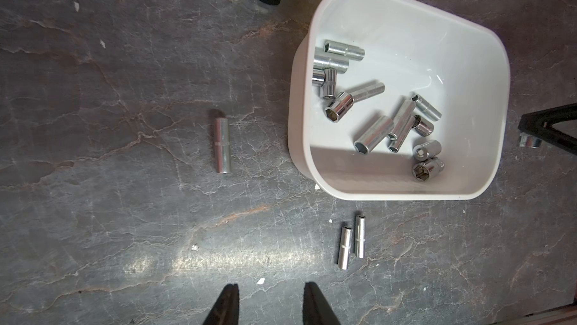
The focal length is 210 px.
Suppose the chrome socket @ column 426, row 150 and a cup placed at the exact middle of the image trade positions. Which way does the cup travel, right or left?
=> right
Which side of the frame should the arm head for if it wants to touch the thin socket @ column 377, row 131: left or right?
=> right
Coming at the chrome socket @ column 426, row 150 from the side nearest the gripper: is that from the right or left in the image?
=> left
